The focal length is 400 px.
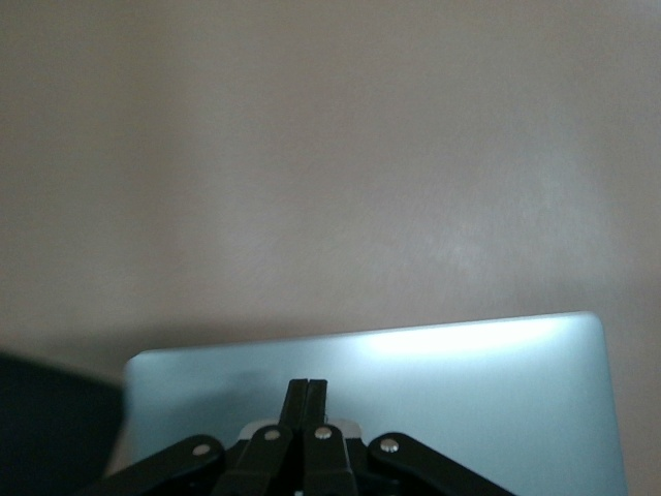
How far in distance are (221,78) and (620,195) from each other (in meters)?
0.287

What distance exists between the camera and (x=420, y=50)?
28.0cm

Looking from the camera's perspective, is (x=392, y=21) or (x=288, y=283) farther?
(x=392, y=21)

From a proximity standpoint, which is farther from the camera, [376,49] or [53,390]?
[376,49]

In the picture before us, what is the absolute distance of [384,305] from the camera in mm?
262

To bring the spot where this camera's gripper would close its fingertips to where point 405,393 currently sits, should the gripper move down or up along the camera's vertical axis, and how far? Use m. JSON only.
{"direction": "down", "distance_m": 0.026}

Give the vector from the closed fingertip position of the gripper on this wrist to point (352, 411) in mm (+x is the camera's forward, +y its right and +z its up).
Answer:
(83, 22, -36)

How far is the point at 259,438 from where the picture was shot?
0.380 feet

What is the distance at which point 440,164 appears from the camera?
273 millimetres

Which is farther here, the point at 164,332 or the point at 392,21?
the point at 392,21

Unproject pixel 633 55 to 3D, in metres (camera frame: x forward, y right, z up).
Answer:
(0.286, 0.216, 0.142)

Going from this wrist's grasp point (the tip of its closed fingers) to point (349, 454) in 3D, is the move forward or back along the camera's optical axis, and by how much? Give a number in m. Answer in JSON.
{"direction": "back", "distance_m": 0.051}

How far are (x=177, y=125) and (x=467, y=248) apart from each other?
21.2 cm

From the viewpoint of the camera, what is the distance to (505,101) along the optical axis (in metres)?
0.279

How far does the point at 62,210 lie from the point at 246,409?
0.176 meters

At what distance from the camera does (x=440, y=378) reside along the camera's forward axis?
0.828 ft

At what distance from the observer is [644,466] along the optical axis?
0.846 ft

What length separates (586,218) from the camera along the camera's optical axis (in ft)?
0.895

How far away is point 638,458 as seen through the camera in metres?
0.258

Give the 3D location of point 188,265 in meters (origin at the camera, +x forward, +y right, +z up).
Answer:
(0.259, -0.094, -0.008)

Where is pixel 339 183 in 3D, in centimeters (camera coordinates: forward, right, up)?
(26.9, 0.4, 4.6)

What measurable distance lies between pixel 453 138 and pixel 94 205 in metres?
0.245

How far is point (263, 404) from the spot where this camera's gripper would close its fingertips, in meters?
0.092

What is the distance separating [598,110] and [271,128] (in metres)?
0.231

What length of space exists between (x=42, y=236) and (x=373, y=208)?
216 mm
